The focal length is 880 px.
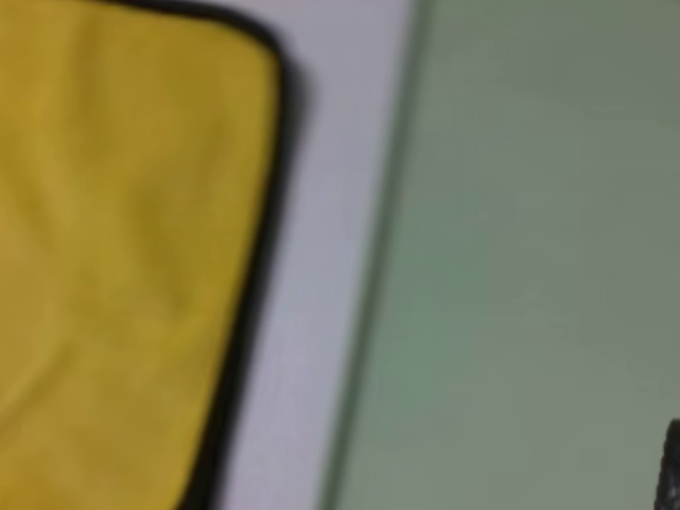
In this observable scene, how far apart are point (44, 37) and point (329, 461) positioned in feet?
0.83

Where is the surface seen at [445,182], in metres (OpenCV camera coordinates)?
(0.051, -0.035, 0.435)

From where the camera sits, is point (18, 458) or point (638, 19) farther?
point (638, 19)

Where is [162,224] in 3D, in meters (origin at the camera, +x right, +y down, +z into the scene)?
(-0.084, -0.014, 0.415)

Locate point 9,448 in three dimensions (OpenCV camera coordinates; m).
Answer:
(-0.141, 0.082, 0.373)

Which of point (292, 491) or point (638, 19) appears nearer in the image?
point (292, 491)

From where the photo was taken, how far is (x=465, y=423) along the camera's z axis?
39.5 centimetres

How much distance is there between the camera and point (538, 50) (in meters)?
0.46

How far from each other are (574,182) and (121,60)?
0.762 ft

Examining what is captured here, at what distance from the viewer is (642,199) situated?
0.44 metres

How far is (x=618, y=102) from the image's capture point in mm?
455

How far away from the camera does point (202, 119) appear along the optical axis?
43.3 cm

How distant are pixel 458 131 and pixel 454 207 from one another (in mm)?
41

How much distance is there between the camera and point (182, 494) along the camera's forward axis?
1.211 ft

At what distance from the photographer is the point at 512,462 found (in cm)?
39.1

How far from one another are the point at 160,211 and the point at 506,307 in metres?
0.17

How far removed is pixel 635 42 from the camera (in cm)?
46.8

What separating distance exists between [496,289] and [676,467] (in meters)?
0.31

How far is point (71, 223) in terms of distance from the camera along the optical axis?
0.41 metres

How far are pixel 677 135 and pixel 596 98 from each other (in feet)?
0.14
